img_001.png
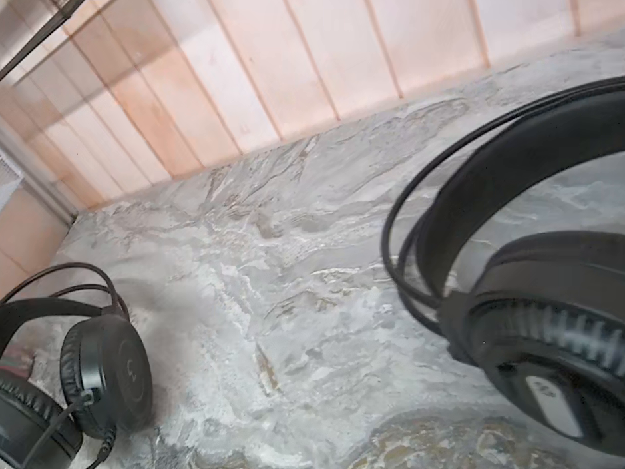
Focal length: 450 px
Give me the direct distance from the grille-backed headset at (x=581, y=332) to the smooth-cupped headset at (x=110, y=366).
10.4 inches
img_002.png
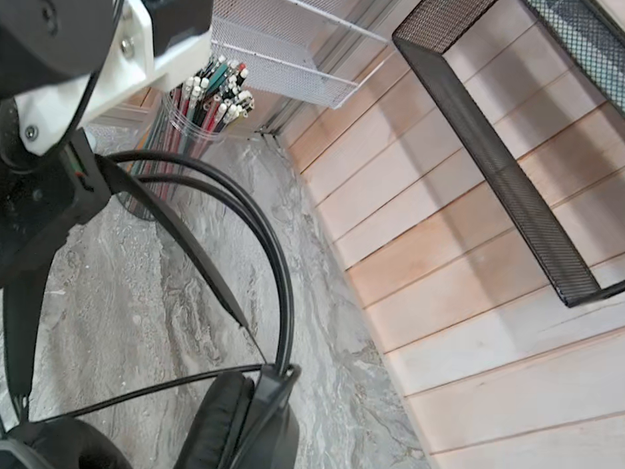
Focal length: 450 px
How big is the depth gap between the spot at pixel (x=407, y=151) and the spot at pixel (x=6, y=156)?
23.8 inches
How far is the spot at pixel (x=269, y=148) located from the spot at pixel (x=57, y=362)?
20.7 inches
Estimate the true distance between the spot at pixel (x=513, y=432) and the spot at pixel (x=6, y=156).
26.5 inches
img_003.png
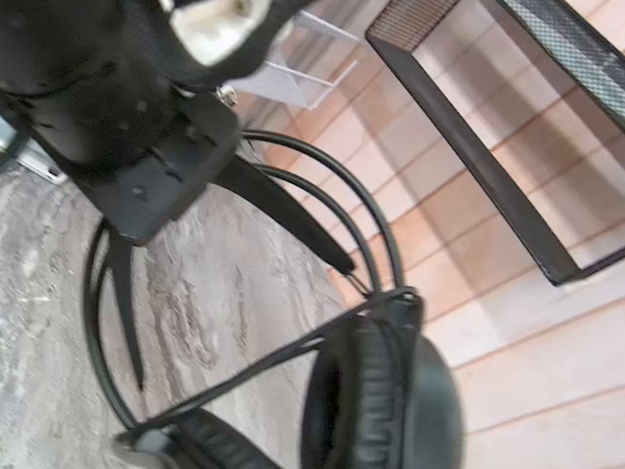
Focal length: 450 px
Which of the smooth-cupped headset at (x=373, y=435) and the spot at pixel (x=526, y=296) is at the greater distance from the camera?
the spot at pixel (x=526, y=296)
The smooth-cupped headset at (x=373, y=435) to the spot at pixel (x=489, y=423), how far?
20.8 inches
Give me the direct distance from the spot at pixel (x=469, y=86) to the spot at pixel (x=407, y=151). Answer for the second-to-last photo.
4.1 inches
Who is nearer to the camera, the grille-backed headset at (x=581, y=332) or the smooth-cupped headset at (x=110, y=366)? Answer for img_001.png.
the grille-backed headset
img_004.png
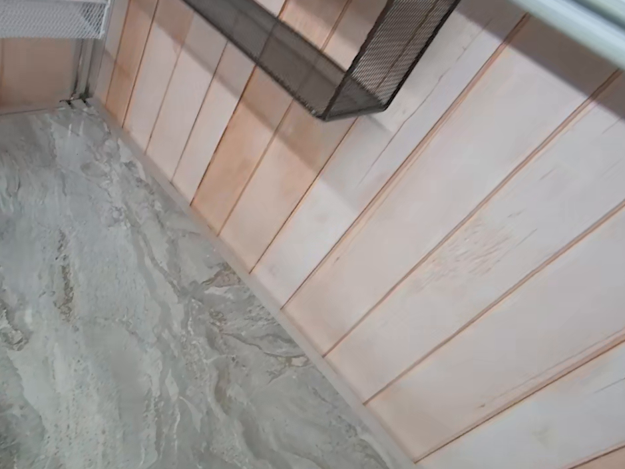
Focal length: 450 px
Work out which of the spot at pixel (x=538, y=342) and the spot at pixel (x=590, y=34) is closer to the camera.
the spot at pixel (x=590, y=34)
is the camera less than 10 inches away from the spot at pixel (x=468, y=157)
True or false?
false
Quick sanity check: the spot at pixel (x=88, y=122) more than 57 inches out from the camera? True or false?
false
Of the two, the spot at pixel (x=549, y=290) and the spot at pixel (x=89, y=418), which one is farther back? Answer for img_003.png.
the spot at pixel (x=549, y=290)
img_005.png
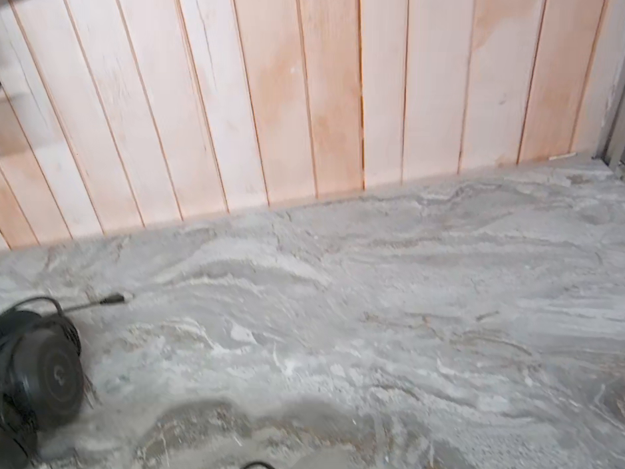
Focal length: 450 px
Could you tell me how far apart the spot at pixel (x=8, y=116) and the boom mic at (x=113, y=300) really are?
12.9 inches
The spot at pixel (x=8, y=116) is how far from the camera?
23.4 inches
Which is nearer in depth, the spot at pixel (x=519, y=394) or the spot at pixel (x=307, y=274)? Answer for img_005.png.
the spot at pixel (x=519, y=394)
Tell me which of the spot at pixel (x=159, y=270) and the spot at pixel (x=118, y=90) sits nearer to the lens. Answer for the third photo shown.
the spot at pixel (x=118, y=90)
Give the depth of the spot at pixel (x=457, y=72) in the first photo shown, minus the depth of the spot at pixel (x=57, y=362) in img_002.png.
6.5 inches
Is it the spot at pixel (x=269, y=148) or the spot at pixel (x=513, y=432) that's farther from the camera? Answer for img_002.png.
the spot at pixel (x=269, y=148)
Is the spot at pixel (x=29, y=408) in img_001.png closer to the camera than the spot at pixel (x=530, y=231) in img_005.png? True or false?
true
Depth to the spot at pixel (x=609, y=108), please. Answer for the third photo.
19.6 inches
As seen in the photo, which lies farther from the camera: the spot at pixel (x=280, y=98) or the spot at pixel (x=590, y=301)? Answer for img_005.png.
the spot at pixel (x=280, y=98)
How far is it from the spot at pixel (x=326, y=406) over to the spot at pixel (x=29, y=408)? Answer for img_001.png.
8.2 inches
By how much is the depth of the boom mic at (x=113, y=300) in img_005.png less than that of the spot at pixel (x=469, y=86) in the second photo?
6.2 inches
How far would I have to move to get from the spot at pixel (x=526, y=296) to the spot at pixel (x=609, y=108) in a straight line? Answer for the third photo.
9.1 inches
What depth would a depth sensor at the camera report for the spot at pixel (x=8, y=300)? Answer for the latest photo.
23.0 inches
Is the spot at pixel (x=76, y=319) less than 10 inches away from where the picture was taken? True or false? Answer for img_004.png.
false
